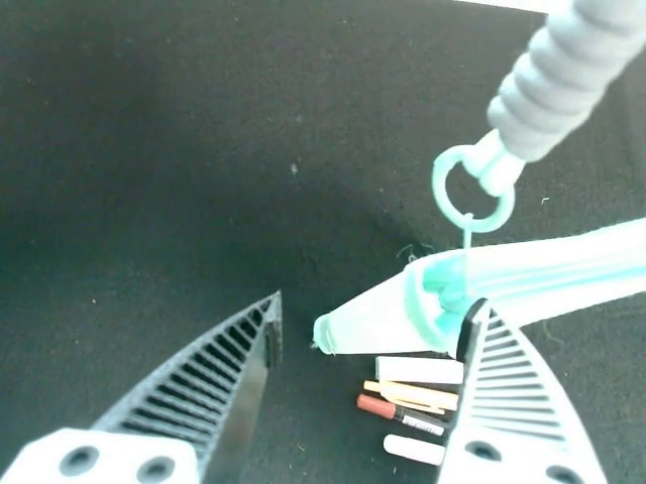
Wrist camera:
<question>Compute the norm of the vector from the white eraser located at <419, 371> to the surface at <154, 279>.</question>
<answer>18.7 centimetres</answer>
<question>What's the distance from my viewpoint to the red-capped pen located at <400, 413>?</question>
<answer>30.4 centimetres</answer>
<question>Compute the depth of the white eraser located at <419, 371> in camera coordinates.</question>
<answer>30.7 centimetres</answer>
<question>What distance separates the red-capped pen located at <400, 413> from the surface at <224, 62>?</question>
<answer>27.9 centimetres</answer>
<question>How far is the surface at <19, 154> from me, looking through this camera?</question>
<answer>31.4 centimetres</answer>
